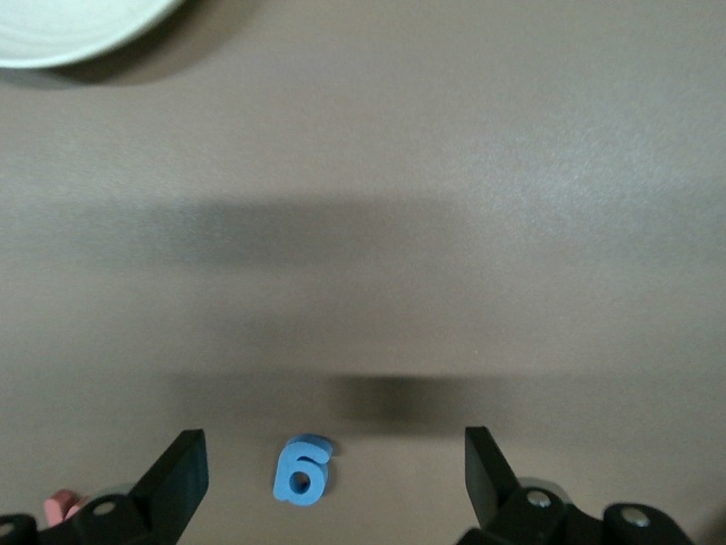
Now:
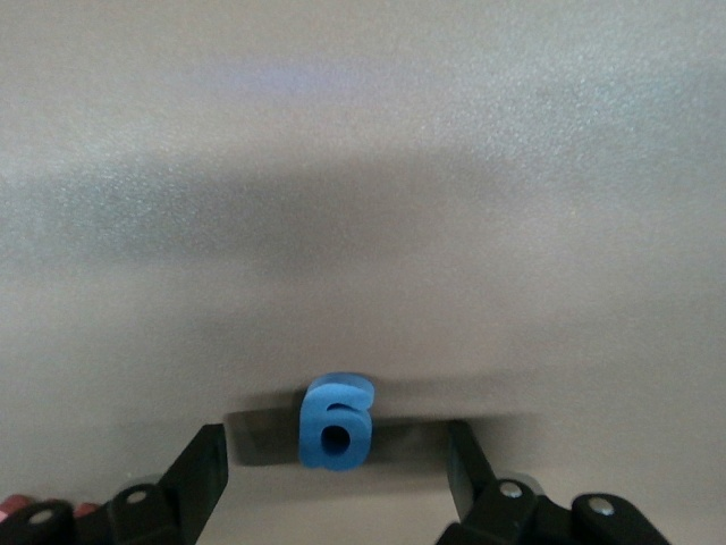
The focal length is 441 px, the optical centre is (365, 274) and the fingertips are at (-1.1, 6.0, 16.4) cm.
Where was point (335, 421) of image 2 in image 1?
[302, 469]
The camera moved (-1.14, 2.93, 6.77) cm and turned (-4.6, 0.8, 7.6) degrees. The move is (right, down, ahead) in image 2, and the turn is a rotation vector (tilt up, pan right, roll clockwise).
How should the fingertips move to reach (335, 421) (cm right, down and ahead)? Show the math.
In image 1: (302, 469)
Lens distortion: small
Corrected for the turn = (302, 469) rotated by (4.6, -0.8, -7.6) degrees = (321, 435)
Disparity in x = 321 − 335 = -14 px
Pixels from centre = 321 − 365 = -44 px
Depth = (focal length × move right − pixels from centre × move ahead) / disparity = (441 × (-1.14) − (-44) × 6.77) / (-14) = (-502.74 − (-297.88)) / (-14) = -204.86 / (-14) = 14.6 cm
Right of the camera = (x − centre x) × depth / focal length = (335 − 365) × 14.6 / 441 = -1.0 cm
Down from the camera = (y − centre y) × depth / focal length = (421 − 274) × 14.6 / 441 = 4.9 cm
Offset = (right, down, depth) − fingertips = (-1.0, 4.9, 14.6) − (-1.1, 6.0, 16.4) = (0.1, -1.1, -1.8) cm
Would the fingertips close on that exact spot? maybe
